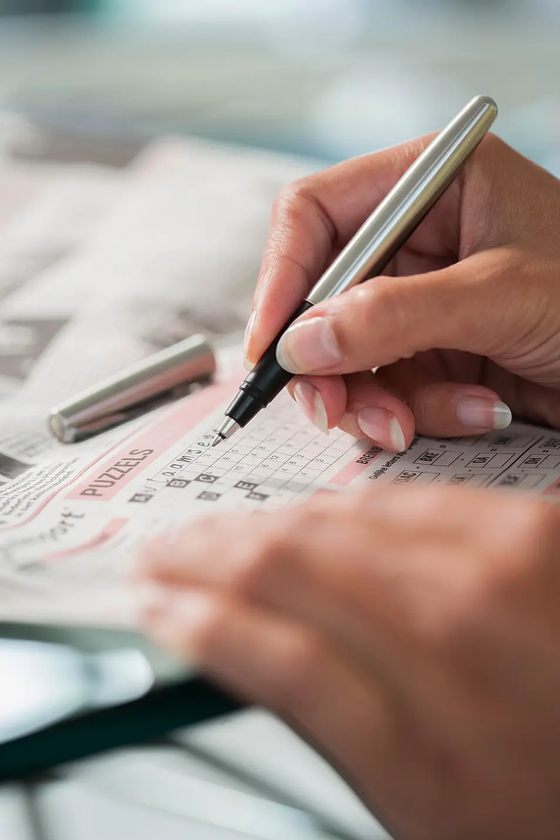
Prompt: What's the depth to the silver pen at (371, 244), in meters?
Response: 0.333 meters

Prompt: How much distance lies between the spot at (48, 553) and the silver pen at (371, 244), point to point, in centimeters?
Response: 11.8 centimeters

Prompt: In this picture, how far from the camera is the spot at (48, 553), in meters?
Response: 0.287 meters

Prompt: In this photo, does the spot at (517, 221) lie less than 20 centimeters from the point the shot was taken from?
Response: no

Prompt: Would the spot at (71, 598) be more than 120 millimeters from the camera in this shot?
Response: yes

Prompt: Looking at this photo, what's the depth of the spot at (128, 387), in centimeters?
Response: 36.3 centimeters

